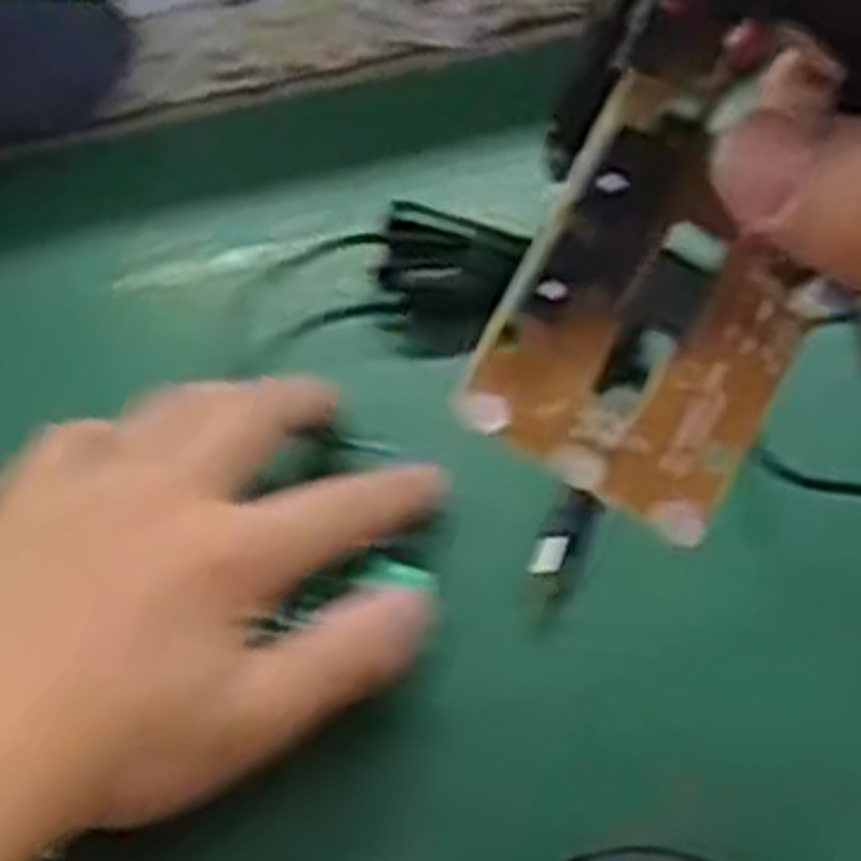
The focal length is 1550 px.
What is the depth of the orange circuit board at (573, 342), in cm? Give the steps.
Edges: (687, 89), (501, 439)
Actual span ~ 5.9 cm
Apparent span = sqrt((687 - 501)**2 + (439 - 89)**2) = 396 px
Depth = focal length * actual span / apparent span = 1550 * 5.9 / 396 = 23.1 cm
